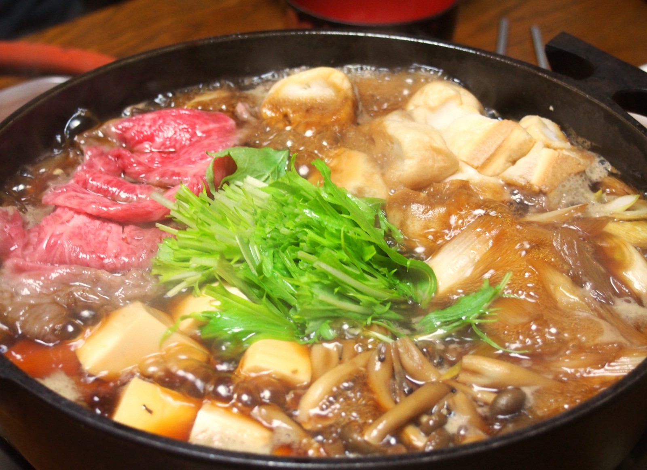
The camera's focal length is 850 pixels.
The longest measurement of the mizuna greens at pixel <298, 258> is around 12.1cm.
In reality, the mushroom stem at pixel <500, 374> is 0.9cm wide.
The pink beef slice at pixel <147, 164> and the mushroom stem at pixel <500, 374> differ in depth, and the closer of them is the mushroom stem.
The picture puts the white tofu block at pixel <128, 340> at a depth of 28.7cm.
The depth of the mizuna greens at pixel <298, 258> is 30.5cm.
